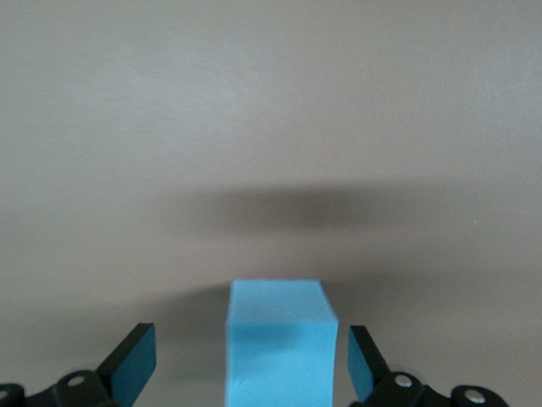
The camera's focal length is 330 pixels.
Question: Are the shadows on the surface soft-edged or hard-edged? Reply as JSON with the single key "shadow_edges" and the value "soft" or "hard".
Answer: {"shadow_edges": "soft"}

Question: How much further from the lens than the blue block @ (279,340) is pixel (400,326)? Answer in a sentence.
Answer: Depth-wise, pixel (400,326) exceeds the blue block @ (279,340) by 7.9 centimeters.

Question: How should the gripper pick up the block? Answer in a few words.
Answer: Grip it by opposite sides

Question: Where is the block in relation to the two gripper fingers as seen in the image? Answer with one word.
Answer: Between

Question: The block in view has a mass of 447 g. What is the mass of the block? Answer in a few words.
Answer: 447 g

